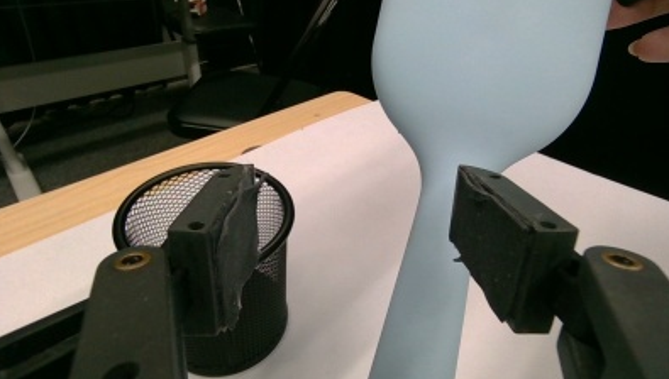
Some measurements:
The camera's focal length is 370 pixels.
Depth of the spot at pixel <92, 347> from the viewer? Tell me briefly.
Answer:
5.1 centimetres, roughly.
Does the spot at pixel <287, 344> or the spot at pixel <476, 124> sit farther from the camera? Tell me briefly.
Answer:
The spot at pixel <287, 344>, I'd say.
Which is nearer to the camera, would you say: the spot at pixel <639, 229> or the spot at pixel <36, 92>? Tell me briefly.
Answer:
Looks like the spot at pixel <639, 229>.
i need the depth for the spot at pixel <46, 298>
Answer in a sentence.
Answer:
It's 25.3 centimetres away.
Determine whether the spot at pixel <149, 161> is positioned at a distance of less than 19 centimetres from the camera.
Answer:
Nope.
